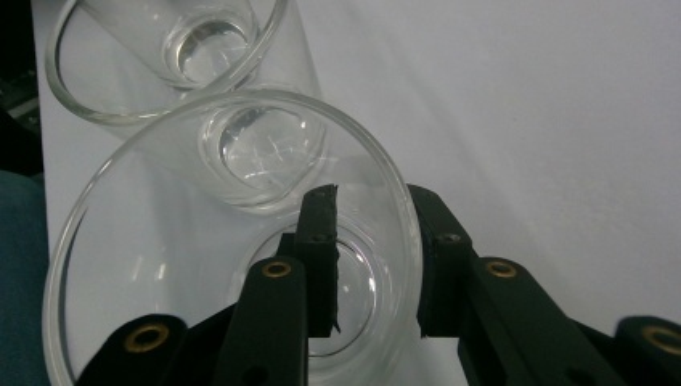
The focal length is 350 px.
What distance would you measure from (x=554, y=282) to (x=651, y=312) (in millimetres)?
29

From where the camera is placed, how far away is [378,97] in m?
0.172

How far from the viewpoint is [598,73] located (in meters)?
0.153

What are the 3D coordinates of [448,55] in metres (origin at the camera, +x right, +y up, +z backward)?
(0.054, 0.068, -0.172)

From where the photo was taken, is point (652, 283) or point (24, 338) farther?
point (24, 338)

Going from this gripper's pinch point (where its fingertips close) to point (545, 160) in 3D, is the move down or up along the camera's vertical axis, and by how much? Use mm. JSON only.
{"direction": "up", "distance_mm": 20}

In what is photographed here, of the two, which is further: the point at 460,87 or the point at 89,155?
the point at 89,155

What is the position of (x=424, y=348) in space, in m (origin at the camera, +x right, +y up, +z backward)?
(0.029, -0.054, -0.121)

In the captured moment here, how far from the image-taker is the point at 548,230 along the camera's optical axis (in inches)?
5.24

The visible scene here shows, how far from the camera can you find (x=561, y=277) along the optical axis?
4.97 inches

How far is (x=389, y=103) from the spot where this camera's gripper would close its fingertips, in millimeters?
77

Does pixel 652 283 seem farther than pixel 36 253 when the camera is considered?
No

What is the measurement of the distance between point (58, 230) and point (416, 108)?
19.7cm

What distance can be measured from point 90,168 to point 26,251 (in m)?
0.053

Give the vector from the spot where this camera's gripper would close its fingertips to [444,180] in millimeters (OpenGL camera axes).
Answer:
(36, 12, -37)

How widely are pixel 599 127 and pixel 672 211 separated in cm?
4.0

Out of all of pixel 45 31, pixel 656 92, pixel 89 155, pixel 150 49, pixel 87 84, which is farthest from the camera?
pixel 45 31

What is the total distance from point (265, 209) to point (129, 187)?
80 mm

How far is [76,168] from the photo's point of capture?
7.86 inches

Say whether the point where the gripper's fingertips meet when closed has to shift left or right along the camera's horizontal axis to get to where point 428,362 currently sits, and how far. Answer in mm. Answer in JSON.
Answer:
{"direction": "right", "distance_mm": 22}

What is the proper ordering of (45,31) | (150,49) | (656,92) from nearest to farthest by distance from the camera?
(656,92), (150,49), (45,31)

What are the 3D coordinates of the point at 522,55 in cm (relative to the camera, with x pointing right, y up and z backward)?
(8.6, 6.5, -16.4)

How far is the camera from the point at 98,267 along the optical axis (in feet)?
0.570

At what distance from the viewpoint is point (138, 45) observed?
0.171m

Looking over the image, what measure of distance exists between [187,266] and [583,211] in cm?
17.0

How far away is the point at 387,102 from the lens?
0.169 m

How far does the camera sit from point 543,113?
151 millimetres
